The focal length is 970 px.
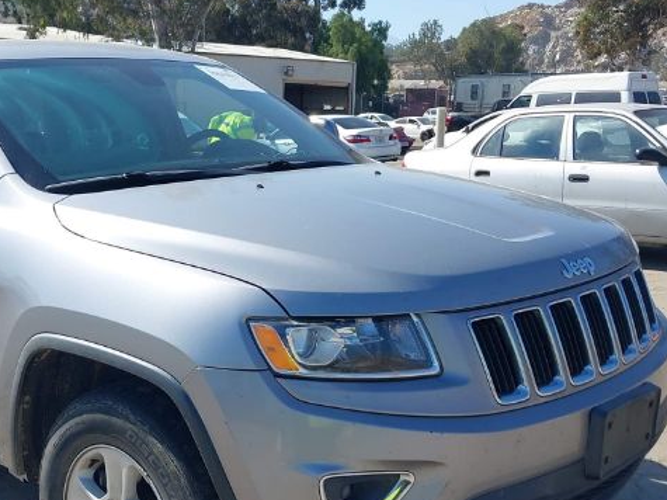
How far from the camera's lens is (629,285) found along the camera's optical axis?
3273mm

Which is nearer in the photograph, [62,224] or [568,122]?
[62,224]

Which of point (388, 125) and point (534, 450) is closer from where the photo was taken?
point (534, 450)

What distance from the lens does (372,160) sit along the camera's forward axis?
4385mm

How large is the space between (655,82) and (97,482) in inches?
827

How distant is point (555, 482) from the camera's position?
2.65 meters

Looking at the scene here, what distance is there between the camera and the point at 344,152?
4.19 metres

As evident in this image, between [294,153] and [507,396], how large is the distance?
1689 mm

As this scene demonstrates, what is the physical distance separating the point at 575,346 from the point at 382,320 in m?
0.67

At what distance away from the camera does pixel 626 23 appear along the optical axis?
113 ft

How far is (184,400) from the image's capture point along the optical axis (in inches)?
96.2

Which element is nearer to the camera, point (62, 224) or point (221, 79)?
point (62, 224)

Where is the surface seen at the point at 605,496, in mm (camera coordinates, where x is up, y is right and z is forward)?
(-754, 826, 3039)

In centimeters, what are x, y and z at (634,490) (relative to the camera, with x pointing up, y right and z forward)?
(-103, 128, 427)

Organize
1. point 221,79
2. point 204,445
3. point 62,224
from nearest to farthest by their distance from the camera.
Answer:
1. point 204,445
2. point 62,224
3. point 221,79

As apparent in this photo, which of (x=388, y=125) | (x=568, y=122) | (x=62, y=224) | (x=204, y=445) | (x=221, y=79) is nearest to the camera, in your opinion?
(x=204, y=445)

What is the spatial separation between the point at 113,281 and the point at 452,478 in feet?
3.45

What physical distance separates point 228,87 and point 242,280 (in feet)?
6.45

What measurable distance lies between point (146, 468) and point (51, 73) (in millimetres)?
1804

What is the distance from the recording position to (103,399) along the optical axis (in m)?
2.71

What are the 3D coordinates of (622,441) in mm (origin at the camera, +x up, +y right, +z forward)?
(-554, 828, 2881)

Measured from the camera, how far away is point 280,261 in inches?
99.8

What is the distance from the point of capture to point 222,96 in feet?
13.7
